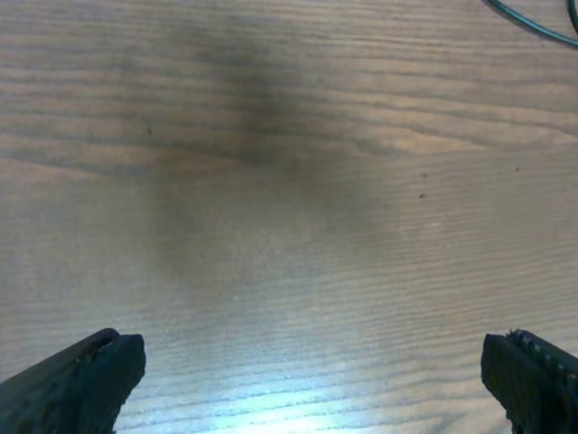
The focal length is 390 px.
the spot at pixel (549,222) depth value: 28.4 centimetres
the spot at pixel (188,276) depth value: 23.9 centimetres
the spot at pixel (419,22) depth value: 29.5 centimetres
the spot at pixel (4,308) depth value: 22.2 centimetres
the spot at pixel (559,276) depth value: 27.8 centimetres
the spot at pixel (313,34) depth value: 27.9 centimetres
